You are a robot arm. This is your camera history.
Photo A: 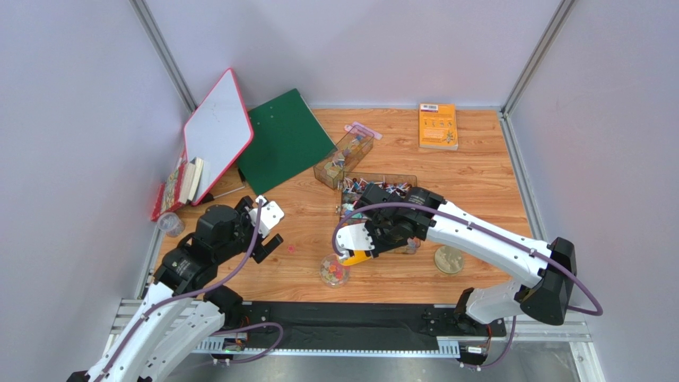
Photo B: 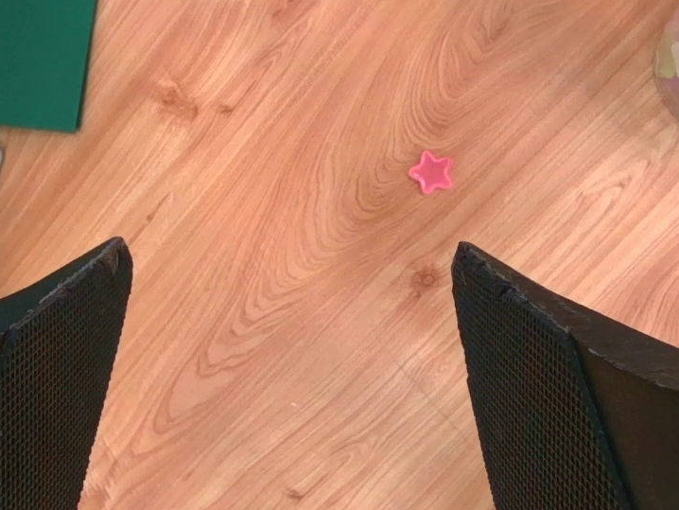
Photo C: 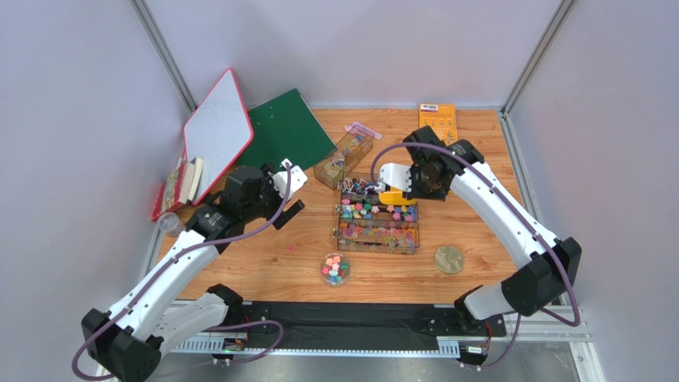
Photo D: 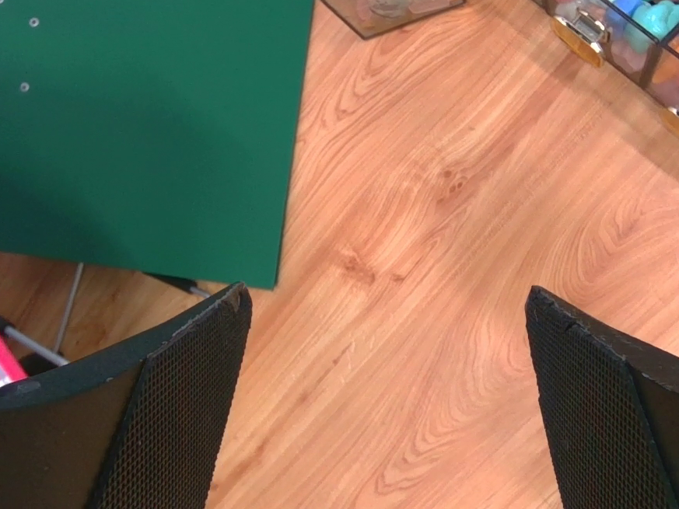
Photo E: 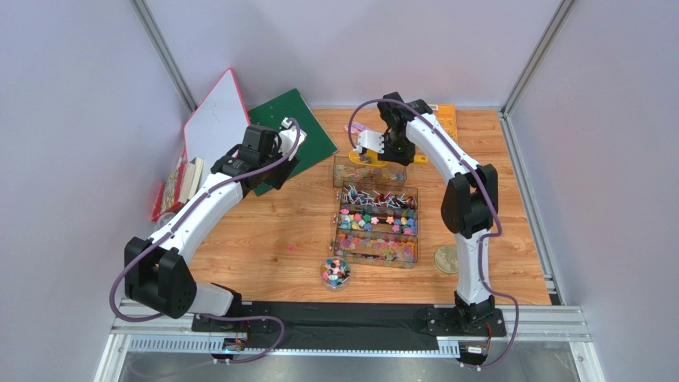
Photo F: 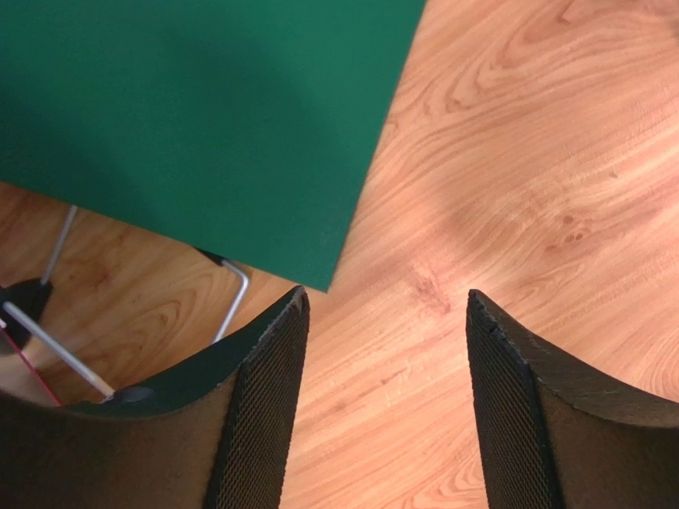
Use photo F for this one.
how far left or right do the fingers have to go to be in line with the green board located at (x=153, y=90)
Just about 14.2 centimetres left.

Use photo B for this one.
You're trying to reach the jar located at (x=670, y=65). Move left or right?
I'm going with right.

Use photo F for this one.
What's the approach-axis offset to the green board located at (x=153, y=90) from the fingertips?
17.8 centimetres ahead.

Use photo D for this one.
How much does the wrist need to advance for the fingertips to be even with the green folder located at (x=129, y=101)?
25.0 centimetres in the pointing direction.

